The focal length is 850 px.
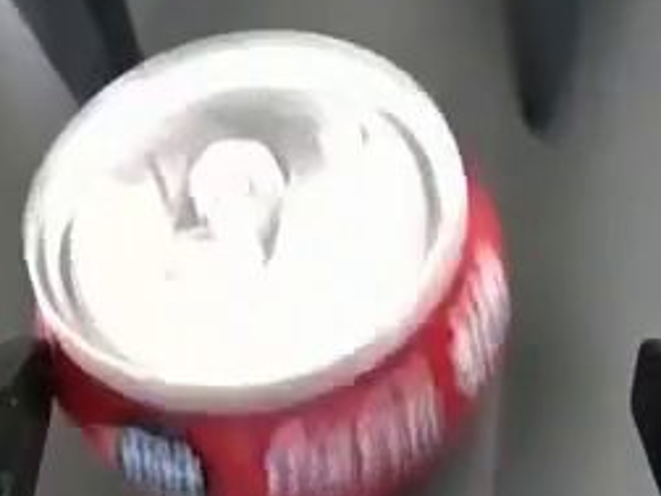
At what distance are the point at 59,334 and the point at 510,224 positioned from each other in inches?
6.80

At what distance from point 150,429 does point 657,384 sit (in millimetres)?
59

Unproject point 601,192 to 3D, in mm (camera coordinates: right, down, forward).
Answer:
(76, -16, 248)

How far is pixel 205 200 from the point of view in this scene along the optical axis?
0.326 feet

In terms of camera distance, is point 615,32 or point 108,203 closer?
point 108,203

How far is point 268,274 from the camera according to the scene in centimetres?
9.4

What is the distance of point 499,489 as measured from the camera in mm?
204

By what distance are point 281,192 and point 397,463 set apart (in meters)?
0.033

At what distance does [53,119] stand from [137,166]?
210mm

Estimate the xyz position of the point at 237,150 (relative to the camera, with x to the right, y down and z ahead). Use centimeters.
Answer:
(-1.1, -1.2, 10.2)

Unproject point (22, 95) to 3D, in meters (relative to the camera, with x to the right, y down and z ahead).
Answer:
(-0.115, -0.056, 0.307)

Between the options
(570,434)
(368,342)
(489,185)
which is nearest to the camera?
(368,342)

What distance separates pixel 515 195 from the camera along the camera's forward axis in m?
0.252

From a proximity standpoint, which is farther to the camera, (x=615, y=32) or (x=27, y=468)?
(x=615, y=32)

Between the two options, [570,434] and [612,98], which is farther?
[612,98]

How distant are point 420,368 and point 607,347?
140 mm

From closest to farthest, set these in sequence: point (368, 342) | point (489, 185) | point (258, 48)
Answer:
point (368, 342) → point (258, 48) → point (489, 185)

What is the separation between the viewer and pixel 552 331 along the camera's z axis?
0.225m

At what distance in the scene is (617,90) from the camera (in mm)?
270

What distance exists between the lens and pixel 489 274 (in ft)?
0.340

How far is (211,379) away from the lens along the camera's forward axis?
0.287 ft

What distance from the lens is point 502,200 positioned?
25.1cm

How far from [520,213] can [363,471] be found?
165 mm
